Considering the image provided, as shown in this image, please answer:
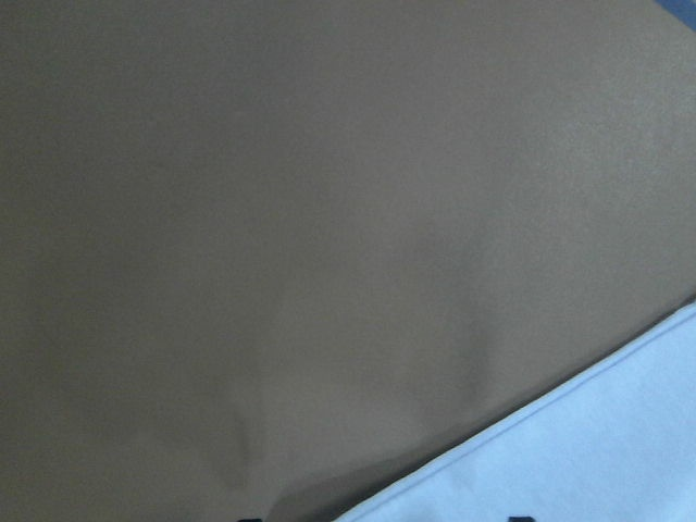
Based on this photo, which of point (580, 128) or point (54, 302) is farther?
point (580, 128)

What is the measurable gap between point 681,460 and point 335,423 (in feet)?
0.428

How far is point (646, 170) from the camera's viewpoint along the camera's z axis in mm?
194

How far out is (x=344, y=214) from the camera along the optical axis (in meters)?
0.181

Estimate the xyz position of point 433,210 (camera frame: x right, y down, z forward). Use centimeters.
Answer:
(3.1, -2.0, 18.4)

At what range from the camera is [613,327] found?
7.48 inches

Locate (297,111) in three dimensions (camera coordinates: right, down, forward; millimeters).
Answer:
(-18, -54, 180)

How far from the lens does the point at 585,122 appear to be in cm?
19.2

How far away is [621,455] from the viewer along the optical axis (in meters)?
0.186

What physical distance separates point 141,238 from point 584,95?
17.1 cm

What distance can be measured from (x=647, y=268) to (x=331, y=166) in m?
0.126

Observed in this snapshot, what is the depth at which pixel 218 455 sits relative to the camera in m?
0.173

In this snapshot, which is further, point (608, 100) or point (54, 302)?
point (608, 100)

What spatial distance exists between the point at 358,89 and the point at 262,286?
7.9 centimetres

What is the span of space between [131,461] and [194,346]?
1.71 inches

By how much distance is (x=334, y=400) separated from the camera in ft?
0.584

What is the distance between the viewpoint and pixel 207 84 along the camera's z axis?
177 millimetres

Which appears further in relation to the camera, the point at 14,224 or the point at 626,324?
the point at 626,324

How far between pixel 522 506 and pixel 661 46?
18.3 cm

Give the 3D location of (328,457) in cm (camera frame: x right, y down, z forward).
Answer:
(-0.7, 6.8, 17.7)

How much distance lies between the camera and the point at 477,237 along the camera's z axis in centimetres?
18.6
